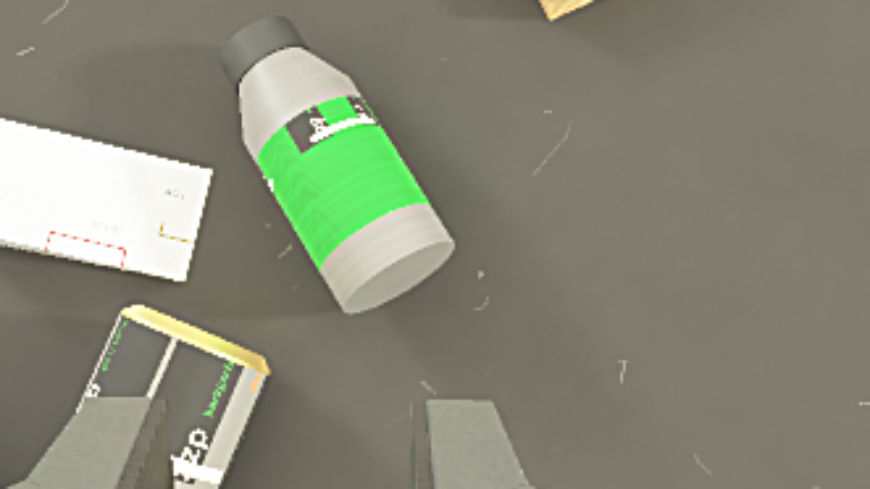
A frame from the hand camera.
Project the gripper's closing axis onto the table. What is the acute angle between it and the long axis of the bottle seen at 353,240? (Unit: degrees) About 59°
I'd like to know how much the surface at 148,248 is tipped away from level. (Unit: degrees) About 17°
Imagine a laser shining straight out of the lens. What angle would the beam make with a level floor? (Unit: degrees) About 76°
